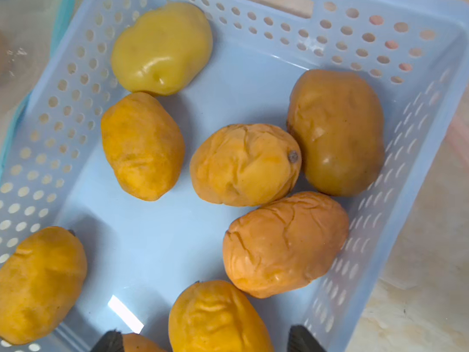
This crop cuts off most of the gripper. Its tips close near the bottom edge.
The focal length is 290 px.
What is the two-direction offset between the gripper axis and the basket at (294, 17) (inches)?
Right: 2.5 in, then up: 3.7 in
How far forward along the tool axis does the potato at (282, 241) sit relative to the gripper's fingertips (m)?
0.084 m
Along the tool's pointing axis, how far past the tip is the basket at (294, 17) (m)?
0.175 m
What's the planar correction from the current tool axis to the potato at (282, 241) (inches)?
Right: 1.9 in, then down: 1.0 in
